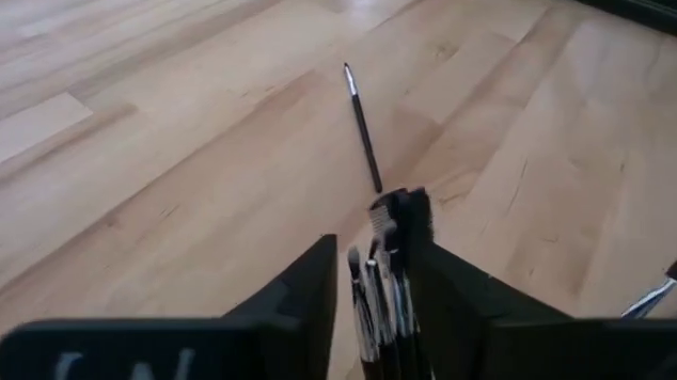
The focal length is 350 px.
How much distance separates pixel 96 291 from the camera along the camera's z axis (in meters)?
0.200

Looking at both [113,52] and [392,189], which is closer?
[392,189]

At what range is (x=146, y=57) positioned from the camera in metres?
0.324

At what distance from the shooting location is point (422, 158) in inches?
11.08

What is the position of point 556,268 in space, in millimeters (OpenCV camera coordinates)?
(151, 54, 235)

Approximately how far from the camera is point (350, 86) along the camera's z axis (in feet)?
1.064

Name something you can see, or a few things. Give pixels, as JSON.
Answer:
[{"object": "handles", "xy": [389, 360]}]

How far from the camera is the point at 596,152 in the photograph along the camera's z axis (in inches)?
11.95

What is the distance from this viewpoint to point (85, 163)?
9.85 inches

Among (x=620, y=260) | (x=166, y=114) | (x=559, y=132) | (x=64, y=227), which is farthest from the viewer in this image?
(x=559, y=132)

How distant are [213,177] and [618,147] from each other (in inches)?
13.90

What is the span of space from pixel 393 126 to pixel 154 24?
0.269 metres

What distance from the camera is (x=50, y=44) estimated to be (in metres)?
0.323

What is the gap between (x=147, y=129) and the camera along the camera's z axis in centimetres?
27.3

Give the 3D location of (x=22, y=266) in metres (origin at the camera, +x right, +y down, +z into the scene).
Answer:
(-0.187, 0.045, 0.205)

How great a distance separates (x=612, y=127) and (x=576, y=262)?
169 mm

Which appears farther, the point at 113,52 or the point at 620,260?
the point at 113,52

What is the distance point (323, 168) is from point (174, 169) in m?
0.109
